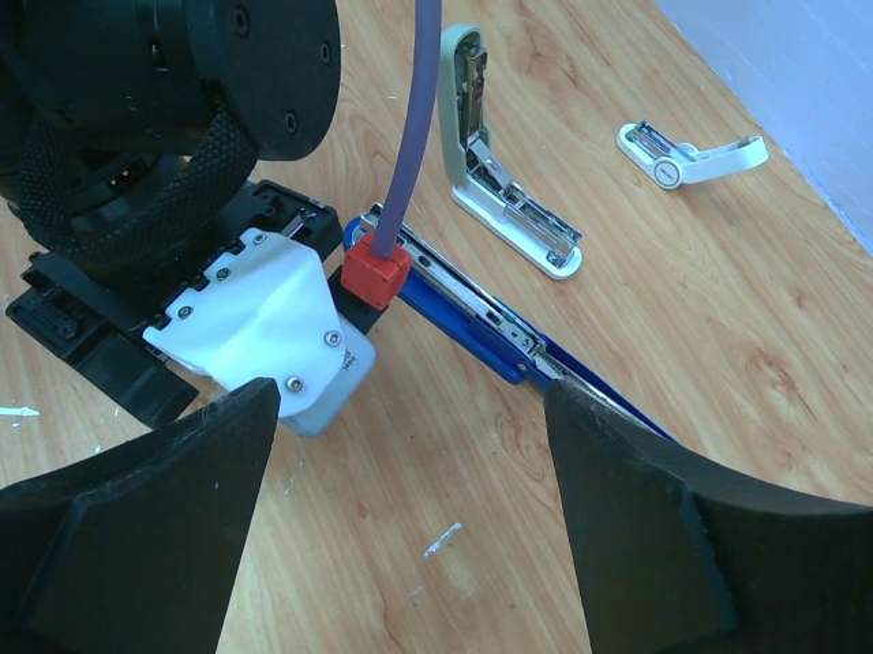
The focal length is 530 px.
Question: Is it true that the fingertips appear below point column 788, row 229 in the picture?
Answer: Yes

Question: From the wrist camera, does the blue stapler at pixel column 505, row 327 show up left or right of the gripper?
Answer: right

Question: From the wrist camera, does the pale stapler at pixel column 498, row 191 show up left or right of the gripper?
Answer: right

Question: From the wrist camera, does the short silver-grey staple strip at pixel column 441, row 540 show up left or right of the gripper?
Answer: right

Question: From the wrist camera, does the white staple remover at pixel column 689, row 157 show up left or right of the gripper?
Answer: right

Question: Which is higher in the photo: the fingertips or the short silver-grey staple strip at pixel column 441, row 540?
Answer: The fingertips

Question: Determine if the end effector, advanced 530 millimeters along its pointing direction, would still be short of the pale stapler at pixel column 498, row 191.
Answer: No

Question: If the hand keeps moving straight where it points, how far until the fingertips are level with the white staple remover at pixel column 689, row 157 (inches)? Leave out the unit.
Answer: 10.7

